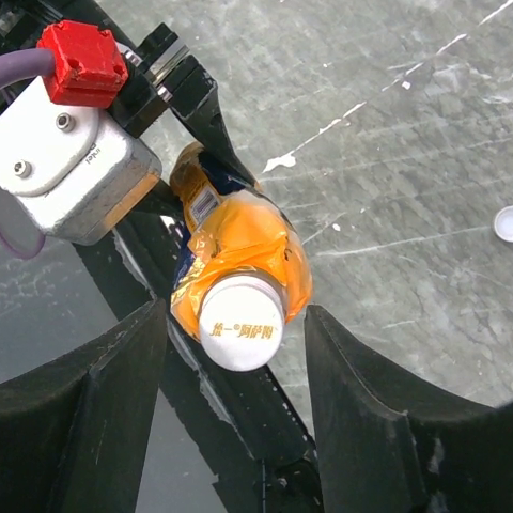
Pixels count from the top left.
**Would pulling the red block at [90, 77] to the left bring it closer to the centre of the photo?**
no

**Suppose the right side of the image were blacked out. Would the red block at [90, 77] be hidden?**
no

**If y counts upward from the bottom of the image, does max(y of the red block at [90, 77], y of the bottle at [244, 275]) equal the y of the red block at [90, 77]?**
yes

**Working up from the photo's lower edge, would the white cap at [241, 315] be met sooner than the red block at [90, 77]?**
yes

